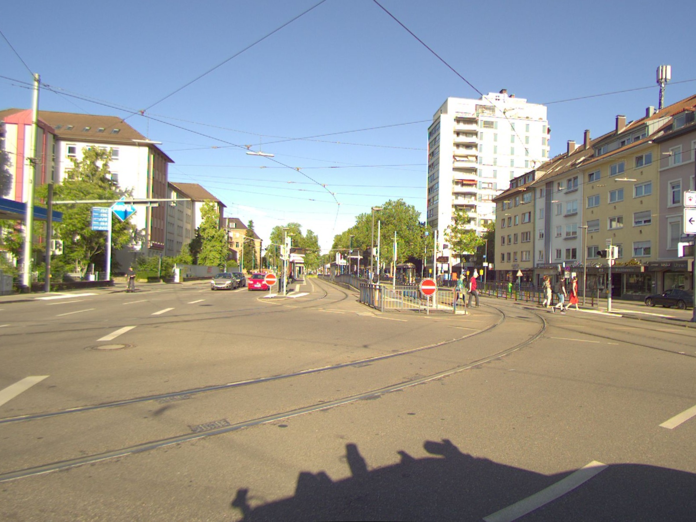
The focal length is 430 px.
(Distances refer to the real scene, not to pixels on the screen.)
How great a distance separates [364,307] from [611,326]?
819cm

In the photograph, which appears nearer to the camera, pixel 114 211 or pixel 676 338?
pixel 676 338

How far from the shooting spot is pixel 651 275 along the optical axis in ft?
126

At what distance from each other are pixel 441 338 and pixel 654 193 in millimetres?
40080

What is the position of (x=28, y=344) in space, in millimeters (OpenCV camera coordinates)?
(-5425, 1362, 7533)

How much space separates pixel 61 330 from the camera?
935 cm

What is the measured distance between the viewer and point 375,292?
17.1 m

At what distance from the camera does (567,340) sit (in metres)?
9.45

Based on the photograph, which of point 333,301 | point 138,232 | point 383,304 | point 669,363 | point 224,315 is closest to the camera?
point 669,363

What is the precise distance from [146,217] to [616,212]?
57004mm

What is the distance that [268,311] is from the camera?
46.5ft

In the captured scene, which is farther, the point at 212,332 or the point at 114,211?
the point at 114,211

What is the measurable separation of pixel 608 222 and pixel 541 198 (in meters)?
13.0

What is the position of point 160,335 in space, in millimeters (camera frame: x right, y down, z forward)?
(-3730, 1423, 8729)

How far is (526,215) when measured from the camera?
61.6 metres

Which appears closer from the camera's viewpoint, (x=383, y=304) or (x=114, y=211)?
(x=383, y=304)

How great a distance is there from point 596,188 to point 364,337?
154 feet

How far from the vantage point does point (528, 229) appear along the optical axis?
60.5m

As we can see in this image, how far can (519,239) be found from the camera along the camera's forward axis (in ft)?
207

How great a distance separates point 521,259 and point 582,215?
14618 mm

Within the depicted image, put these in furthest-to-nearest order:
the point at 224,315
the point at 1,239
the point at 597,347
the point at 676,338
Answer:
the point at 1,239 → the point at 224,315 → the point at 676,338 → the point at 597,347

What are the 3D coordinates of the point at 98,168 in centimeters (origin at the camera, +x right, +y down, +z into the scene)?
(-2865, -1023, 5077)

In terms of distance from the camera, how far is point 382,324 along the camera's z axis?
11538 millimetres
